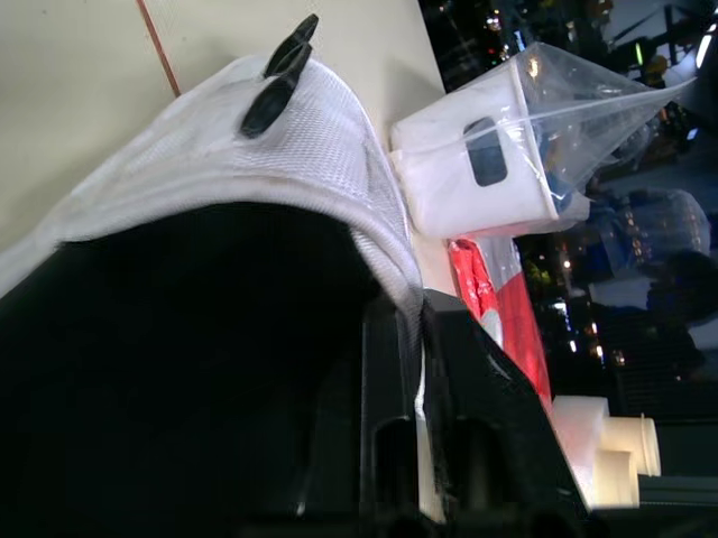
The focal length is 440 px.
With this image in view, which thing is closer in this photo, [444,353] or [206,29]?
[444,353]

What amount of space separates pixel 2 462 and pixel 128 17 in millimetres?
128

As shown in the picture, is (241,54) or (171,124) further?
(241,54)

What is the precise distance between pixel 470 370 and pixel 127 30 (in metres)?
0.144

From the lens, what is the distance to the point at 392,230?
3.31 inches

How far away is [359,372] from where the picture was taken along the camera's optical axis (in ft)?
0.221

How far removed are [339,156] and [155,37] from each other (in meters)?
0.099

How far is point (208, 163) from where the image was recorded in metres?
0.082

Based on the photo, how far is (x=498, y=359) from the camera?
70 mm

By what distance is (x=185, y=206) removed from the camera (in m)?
0.080

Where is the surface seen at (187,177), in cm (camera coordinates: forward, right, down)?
(8.1, -3.2, -1.8)

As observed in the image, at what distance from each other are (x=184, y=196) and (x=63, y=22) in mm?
81

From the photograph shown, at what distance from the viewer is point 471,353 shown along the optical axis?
69 mm

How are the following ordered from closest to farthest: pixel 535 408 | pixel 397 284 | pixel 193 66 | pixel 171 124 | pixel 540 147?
pixel 535 408 < pixel 397 284 < pixel 171 124 < pixel 193 66 < pixel 540 147

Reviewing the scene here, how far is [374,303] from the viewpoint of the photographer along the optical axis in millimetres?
86

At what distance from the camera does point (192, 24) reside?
160mm

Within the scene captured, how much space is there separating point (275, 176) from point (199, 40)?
11.7cm

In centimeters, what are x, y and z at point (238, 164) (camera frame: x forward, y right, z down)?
(8.0, -2.3, -2.0)

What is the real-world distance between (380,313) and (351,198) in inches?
0.86

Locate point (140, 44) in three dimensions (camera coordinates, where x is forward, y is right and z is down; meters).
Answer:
(0.138, -0.071, -0.073)

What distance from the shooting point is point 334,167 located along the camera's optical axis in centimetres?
8.7

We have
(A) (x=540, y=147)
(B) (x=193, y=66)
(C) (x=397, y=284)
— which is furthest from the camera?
(A) (x=540, y=147)

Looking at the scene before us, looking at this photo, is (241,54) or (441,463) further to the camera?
(241,54)
